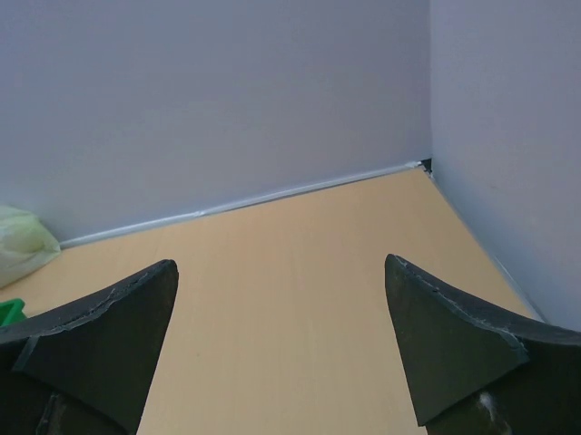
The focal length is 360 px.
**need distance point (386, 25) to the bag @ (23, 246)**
867 mm

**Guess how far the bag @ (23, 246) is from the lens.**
773 mm

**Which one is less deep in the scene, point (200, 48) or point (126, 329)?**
point (126, 329)

